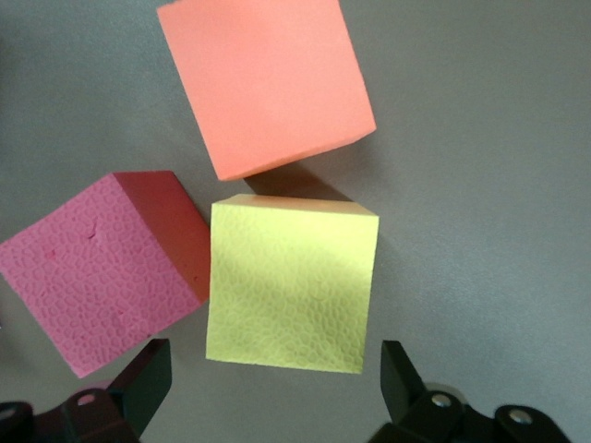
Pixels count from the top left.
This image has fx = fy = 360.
**Switching this landscape shot to portrait by rotating it 90 degrees to the left, is the yellow block at (x=292, y=258) below or above the pink block at (x=112, y=268)? Return JSON.**
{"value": "above"}

**To reach the pink block at (x=112, y=268) starting at the yellow block at (x=292, y=258), which would be the wrong way to move in the image, right or left? Return JSON.**
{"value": "right"}

